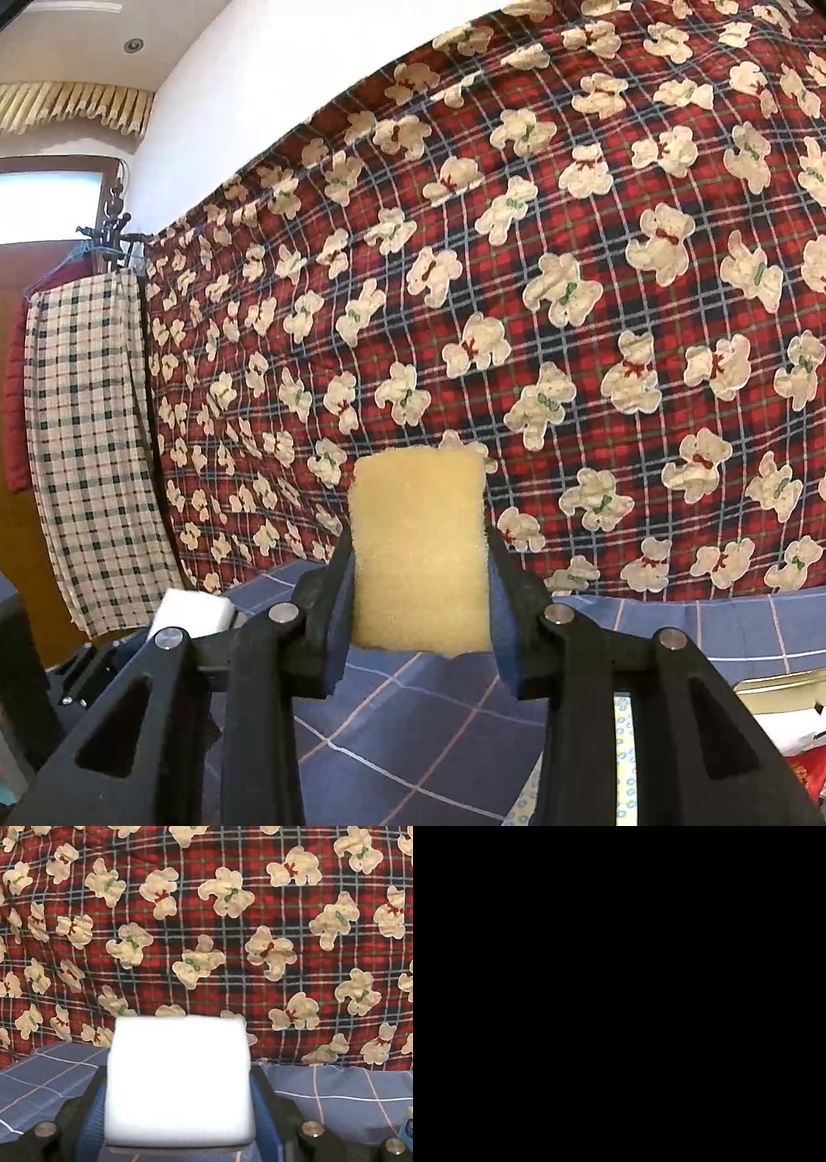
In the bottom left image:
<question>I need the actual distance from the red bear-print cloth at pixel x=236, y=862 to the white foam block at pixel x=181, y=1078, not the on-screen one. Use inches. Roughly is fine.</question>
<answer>14</answer>
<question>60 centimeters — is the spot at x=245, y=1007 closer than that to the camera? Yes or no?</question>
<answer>Yes.</answer>
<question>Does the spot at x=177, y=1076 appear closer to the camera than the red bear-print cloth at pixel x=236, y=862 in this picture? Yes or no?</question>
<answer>Yes.</answer>
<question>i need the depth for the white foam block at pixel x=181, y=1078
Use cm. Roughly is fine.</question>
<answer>10</answer>
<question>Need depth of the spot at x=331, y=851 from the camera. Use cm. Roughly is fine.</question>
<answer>35</answer>
